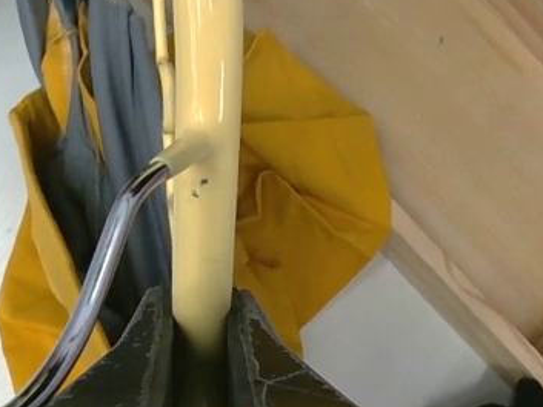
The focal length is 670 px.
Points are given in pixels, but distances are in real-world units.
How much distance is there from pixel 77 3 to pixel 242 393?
0.371 m

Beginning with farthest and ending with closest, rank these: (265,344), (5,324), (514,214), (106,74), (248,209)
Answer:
1. (514,214)
2. (248,209)
3. (5,324)
4. (106,74)
5. (265,344)

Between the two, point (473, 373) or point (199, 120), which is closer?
point (199, 120)

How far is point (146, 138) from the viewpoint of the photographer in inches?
14.27

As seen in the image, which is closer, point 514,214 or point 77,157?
point 77,157

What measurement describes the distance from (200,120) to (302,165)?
14.38 inches

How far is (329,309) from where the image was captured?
0.519 meters

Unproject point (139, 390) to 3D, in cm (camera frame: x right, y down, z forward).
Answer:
(-1.8, 2.5, 8.6)

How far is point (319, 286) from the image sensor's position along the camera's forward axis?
1.662ft

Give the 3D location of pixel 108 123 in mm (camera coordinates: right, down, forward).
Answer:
(-87, -42, 348)

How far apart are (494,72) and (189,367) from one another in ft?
1.698

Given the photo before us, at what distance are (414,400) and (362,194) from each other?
16.6 centimetres

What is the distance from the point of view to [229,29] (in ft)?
0.409

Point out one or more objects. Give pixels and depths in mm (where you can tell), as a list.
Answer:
- skirt (300,194): 505 mm
- hanger bar (205,86)

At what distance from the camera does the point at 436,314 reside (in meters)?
0.536

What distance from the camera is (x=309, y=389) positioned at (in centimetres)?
8.8

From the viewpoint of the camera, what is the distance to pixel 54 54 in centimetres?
39.0

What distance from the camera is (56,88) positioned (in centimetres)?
38.5
